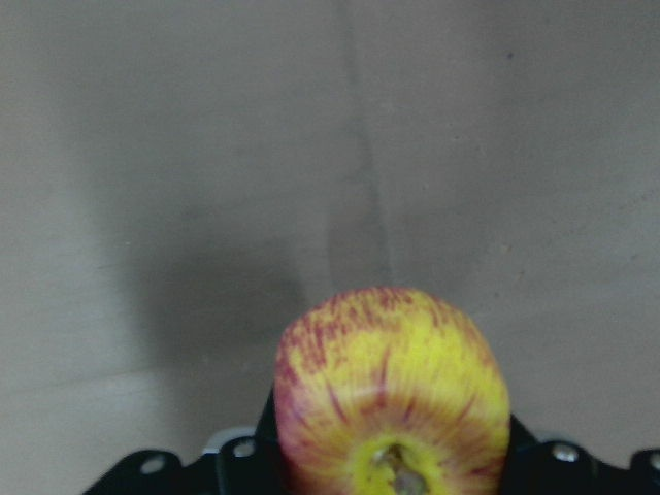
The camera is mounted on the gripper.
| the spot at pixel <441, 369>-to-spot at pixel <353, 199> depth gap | 6.9 centimeters |
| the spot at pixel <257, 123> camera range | 17.9 centimeters |
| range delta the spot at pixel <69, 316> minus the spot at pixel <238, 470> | 8.7 centimeters |
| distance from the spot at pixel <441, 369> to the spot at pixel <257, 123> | 11.3 centimeters |
